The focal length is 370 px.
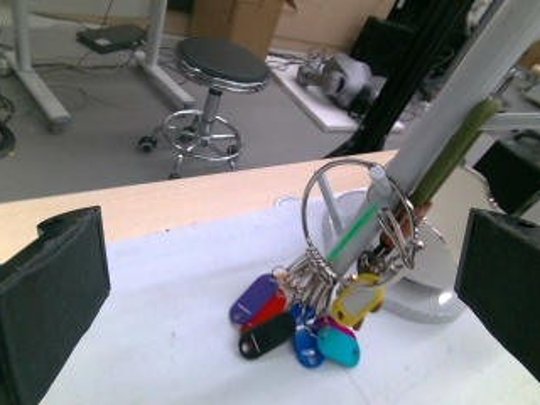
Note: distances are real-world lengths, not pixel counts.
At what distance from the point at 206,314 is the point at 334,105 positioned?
2.212 metres

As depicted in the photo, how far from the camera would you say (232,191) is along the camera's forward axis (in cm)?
41.7

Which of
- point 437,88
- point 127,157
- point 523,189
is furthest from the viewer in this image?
point 437,88

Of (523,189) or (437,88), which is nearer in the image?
(523,189)

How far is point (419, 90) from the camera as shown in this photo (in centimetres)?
322.3

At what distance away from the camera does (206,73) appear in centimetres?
108.1

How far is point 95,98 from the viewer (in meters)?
1.550

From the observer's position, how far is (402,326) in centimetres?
33.8

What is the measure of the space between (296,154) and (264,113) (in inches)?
13.75

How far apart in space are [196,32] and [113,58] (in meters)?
0.656

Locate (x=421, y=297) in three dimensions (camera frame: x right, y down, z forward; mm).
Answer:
(142, 90, 355)

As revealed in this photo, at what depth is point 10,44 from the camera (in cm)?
157.5

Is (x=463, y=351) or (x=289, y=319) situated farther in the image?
(x=463, y=351)

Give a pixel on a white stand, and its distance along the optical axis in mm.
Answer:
(426, 292), 363 mm

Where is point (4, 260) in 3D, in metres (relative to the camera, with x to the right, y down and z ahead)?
(-0.194, 0.043, 0.253)

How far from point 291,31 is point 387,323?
2.853 metres

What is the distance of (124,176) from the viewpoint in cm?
126.6

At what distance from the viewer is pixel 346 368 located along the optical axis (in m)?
0.285
